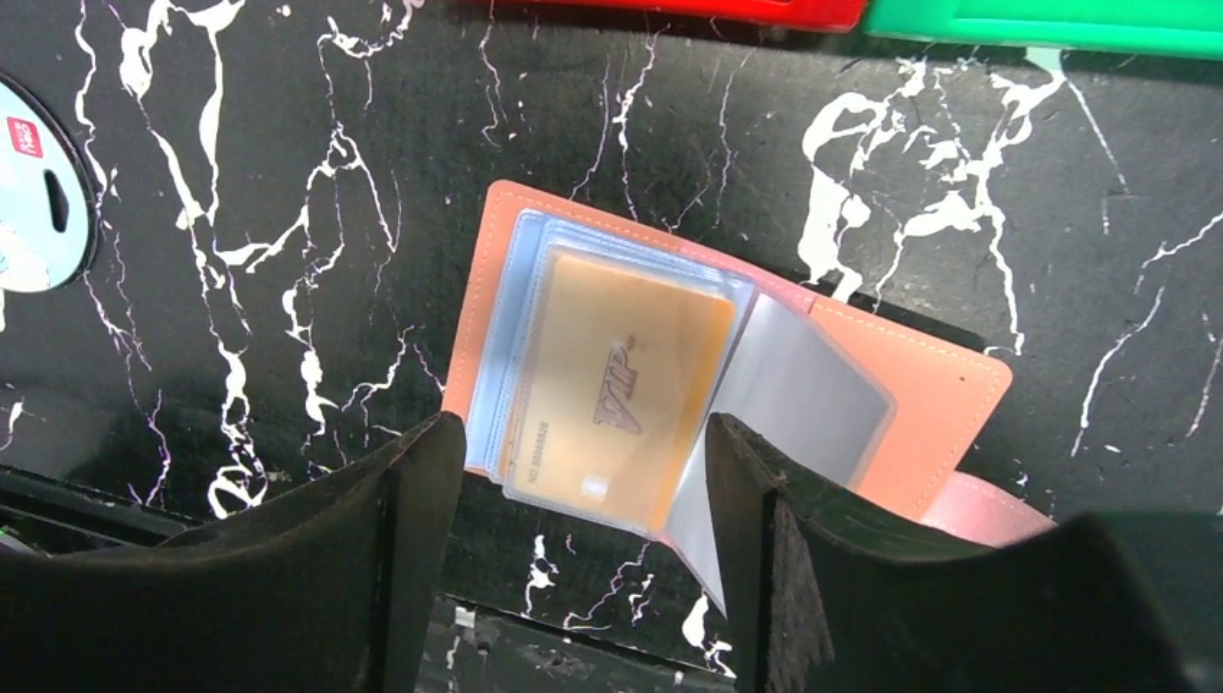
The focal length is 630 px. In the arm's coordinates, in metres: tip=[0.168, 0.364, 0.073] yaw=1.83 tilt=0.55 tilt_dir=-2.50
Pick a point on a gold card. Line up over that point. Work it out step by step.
Gold card: pixel (630, 332)
Where the gripper would land: (618, 356)
Gap right in the image: about 0.003 m
Gap up in the image: about 0.008 m
Image right, in the arm's axes = (cos(yaw), sin(yaw)) = (cos(1.83), sin(1.83)) = (-0.256, 0.967)
Image up, in the arm's axes = (-sin(yaw), cos(yaw)) = (-0.967, -0.256)
Move = gap right * image right + gap up * image up = 0.003 * (-0.256, 0.967) + 0.008 * (-0.967, -0.256) = (-0.009, 0.001) m
Goal = tip + move = (0.168, 0.364) + (-0.009, 0.001) = (0.159, 0.365) m
Distance to move = sqrt((-0.009)^2 + 0.001^2) = 0.009 m
Lined up to begin with (within 0.02 m)? 0.009 < 0.02, so yes
